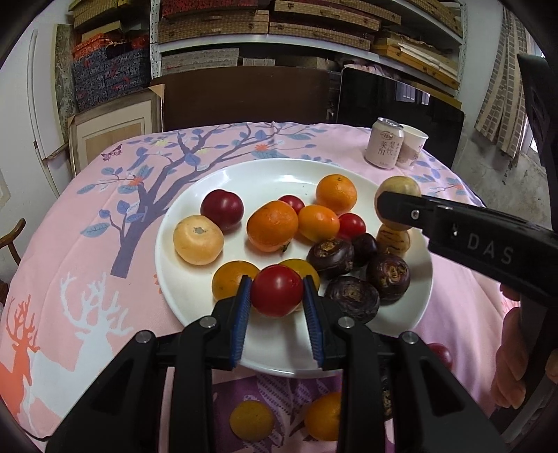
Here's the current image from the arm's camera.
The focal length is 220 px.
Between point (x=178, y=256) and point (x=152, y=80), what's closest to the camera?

point (x=178, y=256)

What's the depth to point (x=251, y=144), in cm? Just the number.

38

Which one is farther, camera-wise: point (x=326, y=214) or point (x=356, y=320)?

point (x=326, y=214)

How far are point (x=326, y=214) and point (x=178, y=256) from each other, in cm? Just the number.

14

